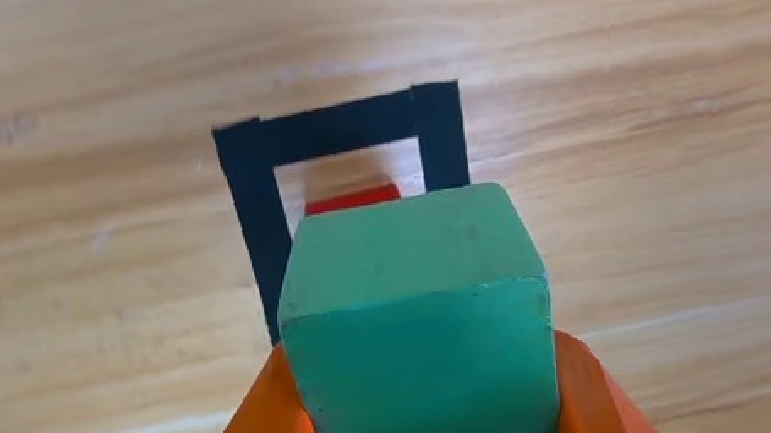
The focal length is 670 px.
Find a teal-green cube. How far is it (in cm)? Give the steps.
Pixel: (415, 315)
Opposite edges: (291, 366), (550, 323)
Size in the image = √((550 − 291)² + (366 − 323)²) = 263 px
Actual size ≈ 4.2 cm
Distance from the camera = focal length × actual size ÷ size in the image = 670 × 4.2 ÷ 263 = 10.7 cm
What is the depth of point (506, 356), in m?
0.109
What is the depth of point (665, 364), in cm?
34.0
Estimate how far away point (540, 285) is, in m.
0.103
